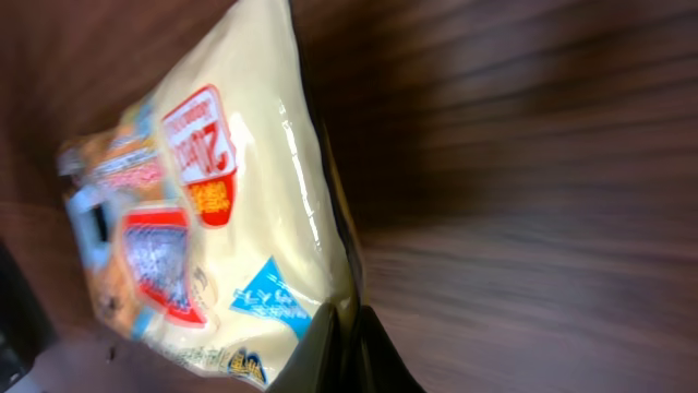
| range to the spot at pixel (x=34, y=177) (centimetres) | 29.1 |
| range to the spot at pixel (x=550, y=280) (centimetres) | 11.7 |
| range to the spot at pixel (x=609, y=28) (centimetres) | 8.5 |
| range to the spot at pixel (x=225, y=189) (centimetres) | 11.8 |
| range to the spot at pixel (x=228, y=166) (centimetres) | 11.5 |
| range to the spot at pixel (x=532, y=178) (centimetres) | 10.7 |
